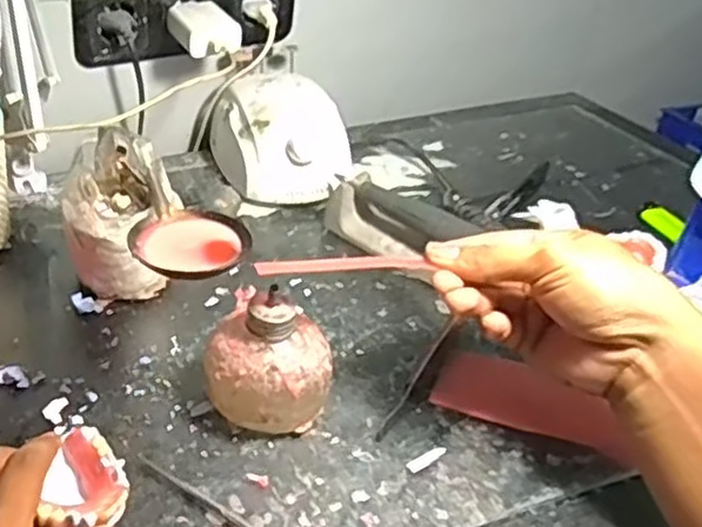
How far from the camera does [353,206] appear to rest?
653mm

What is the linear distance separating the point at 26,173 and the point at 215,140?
0.184 m

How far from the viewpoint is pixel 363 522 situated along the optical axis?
0.431m

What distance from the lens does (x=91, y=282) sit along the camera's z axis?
1.751 feet

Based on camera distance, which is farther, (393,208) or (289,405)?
(393,208)

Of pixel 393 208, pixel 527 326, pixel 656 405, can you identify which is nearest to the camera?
pixel 656 405

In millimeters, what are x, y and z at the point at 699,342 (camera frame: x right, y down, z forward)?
(160, 37, 424)

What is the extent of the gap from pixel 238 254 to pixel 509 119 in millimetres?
513

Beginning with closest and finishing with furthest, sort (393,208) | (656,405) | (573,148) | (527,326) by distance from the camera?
(656,405), (527,326), (393,208), (573,148)

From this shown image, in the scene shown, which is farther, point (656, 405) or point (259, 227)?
point (259, 227)

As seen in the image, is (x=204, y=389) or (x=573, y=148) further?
(x=573, y=148)

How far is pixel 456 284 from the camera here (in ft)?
1.493

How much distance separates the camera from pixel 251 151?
25.99 inches

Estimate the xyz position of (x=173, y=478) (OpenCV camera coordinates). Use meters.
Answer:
(-0.100, 0.121, 0.426)

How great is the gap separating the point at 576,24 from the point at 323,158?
0.463 metres

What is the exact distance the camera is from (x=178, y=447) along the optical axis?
0.446 m

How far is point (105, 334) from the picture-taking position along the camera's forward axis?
51.3cm

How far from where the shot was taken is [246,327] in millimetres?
458

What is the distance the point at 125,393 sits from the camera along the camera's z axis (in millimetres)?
473

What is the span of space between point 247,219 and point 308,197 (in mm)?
57

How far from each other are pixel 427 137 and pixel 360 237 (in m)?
0.228

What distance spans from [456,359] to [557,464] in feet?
0.292

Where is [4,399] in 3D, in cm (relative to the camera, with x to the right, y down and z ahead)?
(-21.6, 8.7, 45.2)
